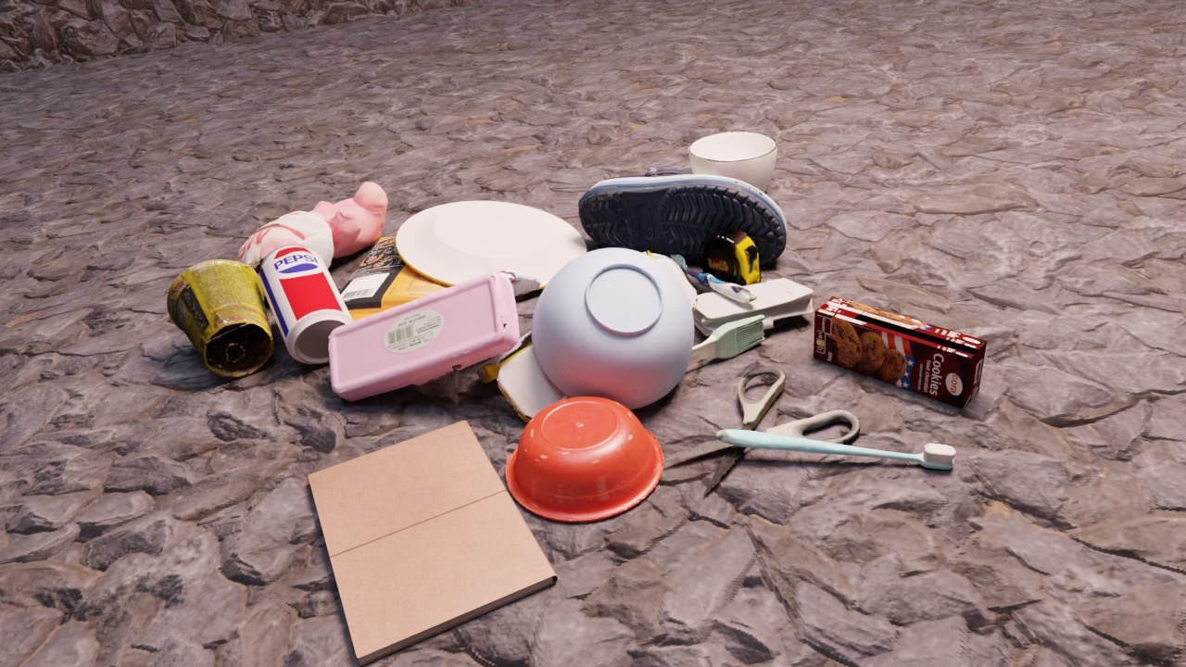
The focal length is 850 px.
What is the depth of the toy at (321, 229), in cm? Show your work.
Edges: (238, 259), (388, 198)
Real size across the view ≈ 19.9 cm
Size in the image = √((388 - 238)² + (259 - 198)²) = 162 px
Depth = focal length · real size / size in the image = 850 · 19.9 / 162 = 104.4 cm
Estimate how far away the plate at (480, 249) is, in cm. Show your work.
Edges: (395, 240), (586, 247)
Real size across the view ≈ 22.9 cm
Size in the image = √((586 - 395)² + (247 - 240)²) = 191 px
Depth = focal length · real size / size in the image = 850 · 22.9 / 191 = 101.9 cm
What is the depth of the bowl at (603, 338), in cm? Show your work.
Edges: (531, 328), (694, 328)
Real size across the view ≈ 14.2 cm
Size in the image = 694 - 531 = 163 px
Depth = focal length · real size / size in the image = 850 · 14.2 / 163 = 74.0 cm
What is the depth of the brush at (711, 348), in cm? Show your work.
Edges: (613, 400), (764, 316)
Real size across the view ≈ 15.8 cm
Size in the image = √((764 - 613)² + (400 - 316)²) = 173 px
Depth = focal length · real size / size in the image = 850 · 15.8 / 173 = 77.6 cm
